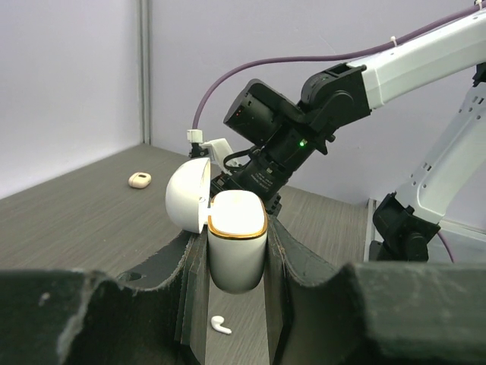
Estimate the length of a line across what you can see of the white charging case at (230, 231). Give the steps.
True span ≈ 5.6 cm
Edges: (184, 163), (261, 276)
Apparent span = √((261 − 184)² + (276 − 163)²) = 137 px
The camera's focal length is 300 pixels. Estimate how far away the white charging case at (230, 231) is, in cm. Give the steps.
Depth = focal length × true span ÷ apparent span = 300 × 5.6 ÷ 137 = 12.3 cm
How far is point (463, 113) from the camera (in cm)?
40.1
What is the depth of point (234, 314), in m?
0.42
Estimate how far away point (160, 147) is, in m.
1.00
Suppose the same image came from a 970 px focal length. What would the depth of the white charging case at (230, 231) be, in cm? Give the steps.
Depth = focal length × true span ÷ apparent span = 970 × 5.6 ÷ 137 = 39.6 cm
